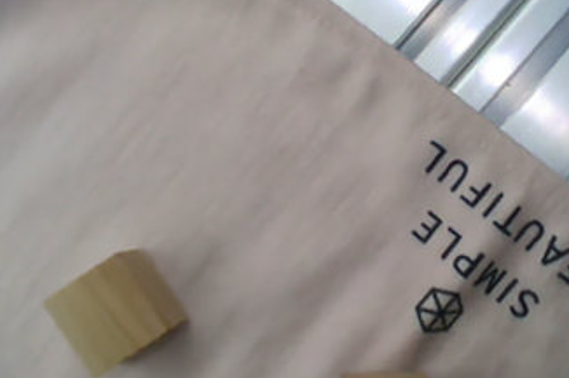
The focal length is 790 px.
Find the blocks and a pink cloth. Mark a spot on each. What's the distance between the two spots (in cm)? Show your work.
Blocks: at (114, 312), depth ≈ 25.3 cm
Pink cloth: at (184, 101), depth ≈ 28.2 cm
Difference across the image ≈ 7.3 cm
Depth difference = 28.2 - 25.3 = 2.9 cm
Straight-line distance = √(difference across the image² + depth difference²) = √(7.3² + 2.9²) = 7.9 cm
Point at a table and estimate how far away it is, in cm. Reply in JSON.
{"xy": [498, 14], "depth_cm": 28.9}
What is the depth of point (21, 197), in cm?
28.0
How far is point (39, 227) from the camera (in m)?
0.280
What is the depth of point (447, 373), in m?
0.283
